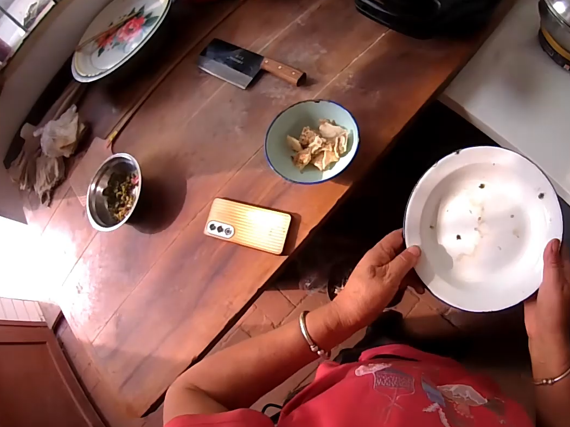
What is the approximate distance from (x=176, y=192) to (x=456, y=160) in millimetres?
543

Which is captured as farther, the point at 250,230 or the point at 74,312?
the point at 74,312

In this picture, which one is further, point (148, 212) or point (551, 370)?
point (148, 212)

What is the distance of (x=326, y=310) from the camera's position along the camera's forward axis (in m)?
0.359

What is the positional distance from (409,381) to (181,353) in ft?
1.528

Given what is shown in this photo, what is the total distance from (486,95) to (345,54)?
0.332m

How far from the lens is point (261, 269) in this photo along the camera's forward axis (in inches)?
23.29

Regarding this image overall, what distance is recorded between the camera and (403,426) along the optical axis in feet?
0.726

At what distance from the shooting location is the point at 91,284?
69.4 cm

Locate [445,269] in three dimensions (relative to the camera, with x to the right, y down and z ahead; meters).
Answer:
(0.193, 0.071, 0.369)

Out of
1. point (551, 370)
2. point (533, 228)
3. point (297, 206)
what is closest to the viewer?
point (551, 370)

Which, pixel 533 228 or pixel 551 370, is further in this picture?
pixel 533 228

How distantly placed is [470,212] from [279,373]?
0.974 feet

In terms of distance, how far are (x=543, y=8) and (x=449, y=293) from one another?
2.270 feet

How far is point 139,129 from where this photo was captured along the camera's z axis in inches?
29.87

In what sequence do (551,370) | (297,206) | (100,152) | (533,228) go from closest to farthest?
(551,370), (533,228), (297,206), (100,152)

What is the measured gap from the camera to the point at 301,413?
304 millimetres

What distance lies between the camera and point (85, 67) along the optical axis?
74.1 centimetres

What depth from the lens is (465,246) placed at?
0.365m

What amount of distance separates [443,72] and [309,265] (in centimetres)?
91.1

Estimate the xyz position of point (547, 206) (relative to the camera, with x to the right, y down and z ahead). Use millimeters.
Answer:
(304, -3, 301)

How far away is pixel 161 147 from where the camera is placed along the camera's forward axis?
28.39 inches

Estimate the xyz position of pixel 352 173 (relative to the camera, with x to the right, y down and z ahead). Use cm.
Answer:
(12.2, -7.1, 58.9)
